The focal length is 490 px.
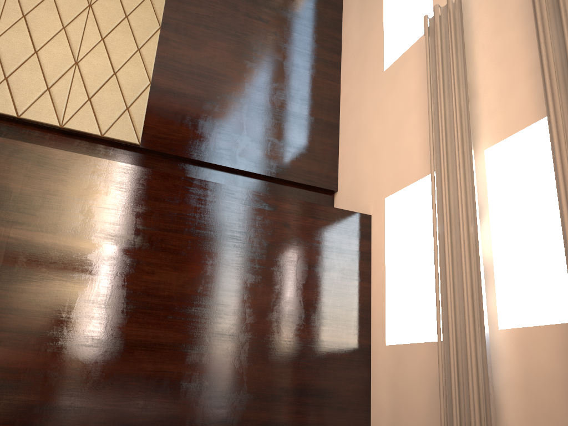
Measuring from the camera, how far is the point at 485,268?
2.79 metres

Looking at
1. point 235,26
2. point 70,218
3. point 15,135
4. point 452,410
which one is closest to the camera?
point 452,410

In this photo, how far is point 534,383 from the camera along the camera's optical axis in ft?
7.75

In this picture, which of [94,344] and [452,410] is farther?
[94,344]

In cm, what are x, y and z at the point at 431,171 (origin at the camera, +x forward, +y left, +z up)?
(324, -97, 27)

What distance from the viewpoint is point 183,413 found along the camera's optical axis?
3.06m

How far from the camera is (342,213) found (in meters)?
3.95

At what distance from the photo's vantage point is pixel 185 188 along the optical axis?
11.4 ft

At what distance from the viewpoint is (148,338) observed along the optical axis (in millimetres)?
3104

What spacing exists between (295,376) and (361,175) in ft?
6.00

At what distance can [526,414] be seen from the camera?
7.79ft

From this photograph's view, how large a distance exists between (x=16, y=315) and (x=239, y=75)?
2837 mm

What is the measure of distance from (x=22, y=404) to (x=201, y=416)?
1023mm

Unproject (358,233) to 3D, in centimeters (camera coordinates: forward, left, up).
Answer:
(395, -60, -17)

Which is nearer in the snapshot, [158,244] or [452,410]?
[452,410]

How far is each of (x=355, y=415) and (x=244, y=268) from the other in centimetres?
131

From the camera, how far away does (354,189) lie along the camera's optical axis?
14.4ft

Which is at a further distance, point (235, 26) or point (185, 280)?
point (235, 26)

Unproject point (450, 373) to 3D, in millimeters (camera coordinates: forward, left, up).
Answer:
(2827, -955, -923)

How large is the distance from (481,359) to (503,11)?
82.4 inches

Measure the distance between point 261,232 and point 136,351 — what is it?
118 centimetres

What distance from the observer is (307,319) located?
3.56 meters

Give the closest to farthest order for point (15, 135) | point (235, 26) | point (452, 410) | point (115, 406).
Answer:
point (452, 410), point (115, 406), point (15, 135), point (235, 26)
